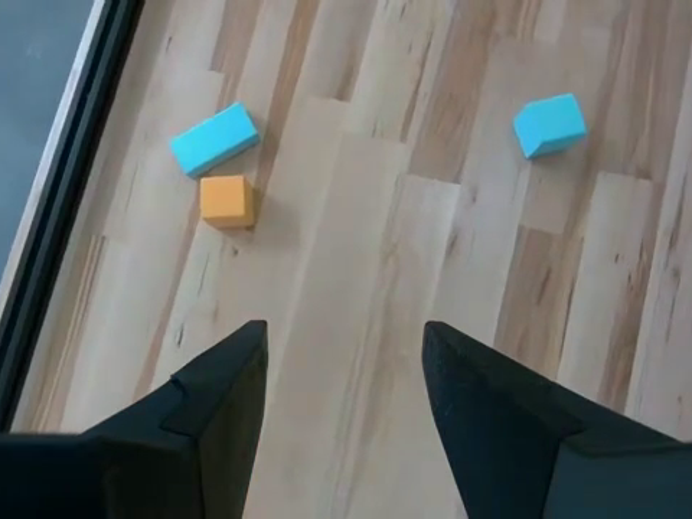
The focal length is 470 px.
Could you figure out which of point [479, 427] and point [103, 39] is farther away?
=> point [103, 39]
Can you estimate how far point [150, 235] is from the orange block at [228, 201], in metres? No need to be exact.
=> 0.08
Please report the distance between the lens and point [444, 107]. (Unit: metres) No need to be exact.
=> 0.35
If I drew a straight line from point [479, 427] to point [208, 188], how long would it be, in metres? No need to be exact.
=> 0.27
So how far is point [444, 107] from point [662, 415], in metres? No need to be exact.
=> 0.25
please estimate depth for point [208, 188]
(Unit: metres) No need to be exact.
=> 0.31
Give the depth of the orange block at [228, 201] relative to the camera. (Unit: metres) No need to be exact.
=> 0.31
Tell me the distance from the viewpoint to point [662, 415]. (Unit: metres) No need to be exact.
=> 0.31
